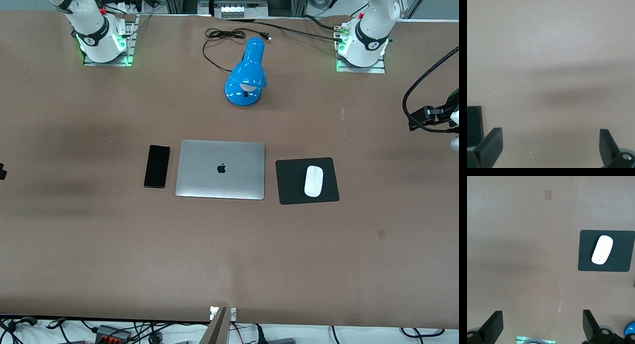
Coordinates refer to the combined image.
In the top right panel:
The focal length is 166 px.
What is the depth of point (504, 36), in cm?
49.9
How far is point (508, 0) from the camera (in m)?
0.48
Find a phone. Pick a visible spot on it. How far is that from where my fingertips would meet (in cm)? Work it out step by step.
Where the fingertips would meet: at (553, 132), depth ~ 16.4 cm
Phone: at (470, 125), depth ~ 52.6 cm
Ahead = object depth - fingertip depth = 52.6 - 16.4 = 36.2 cm
Right of the fingertips ~ -29.0 cm
Down from the fingertips ~ 11.2 cm
Total distance = sqrt(ahead**2 + right**2 + down**2) = sqrt(36.2**2 + (-29.0)**2 + 11.2**2) = 47.7 cm
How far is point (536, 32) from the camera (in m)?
0.50
